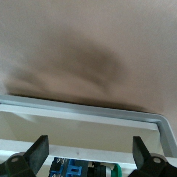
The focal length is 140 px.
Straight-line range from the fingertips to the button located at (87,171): 3.2 cm.
